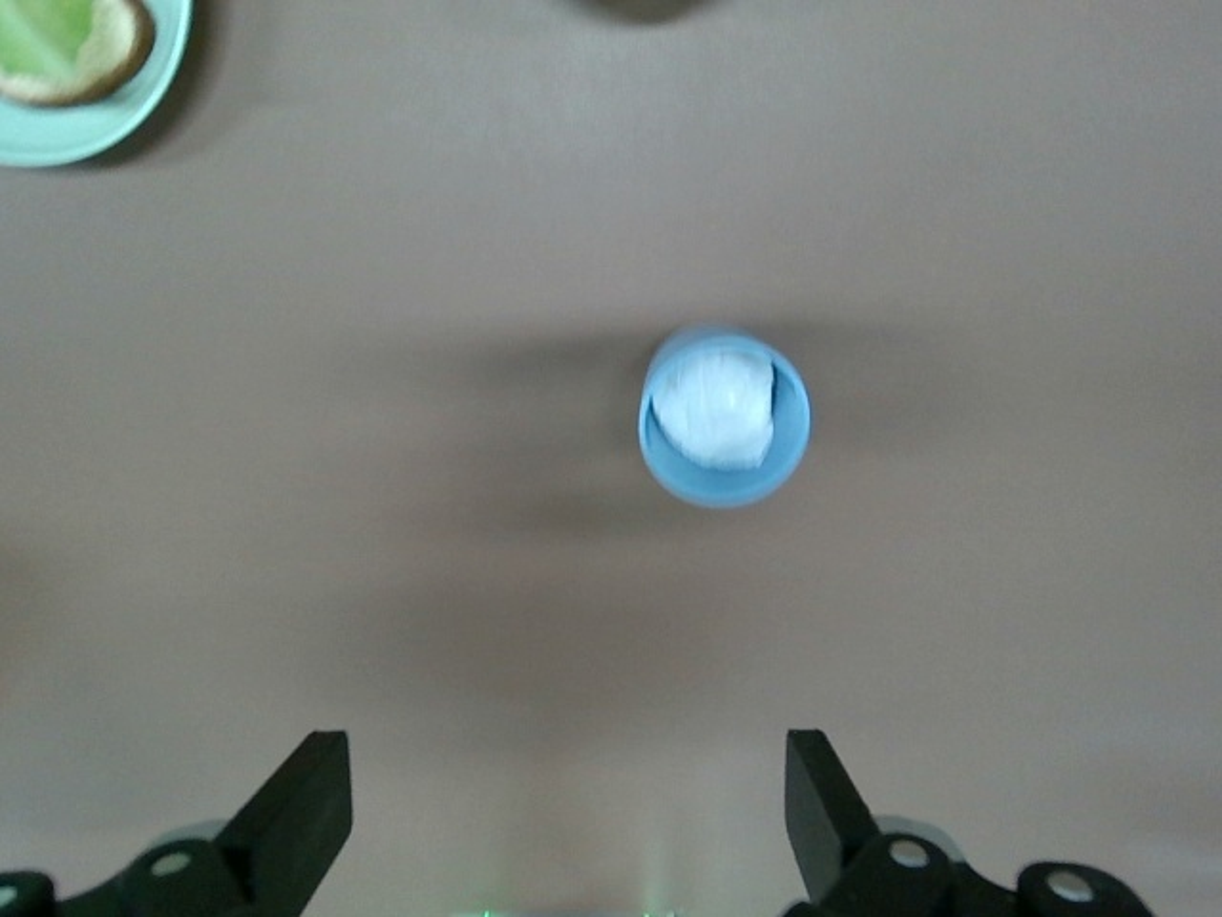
grip width for the plain blue cup located at (701, 486)	0.089 m.
dist the green plate located at (35, 134) to the plain blue cup located at (701, 486)	0.389 m.
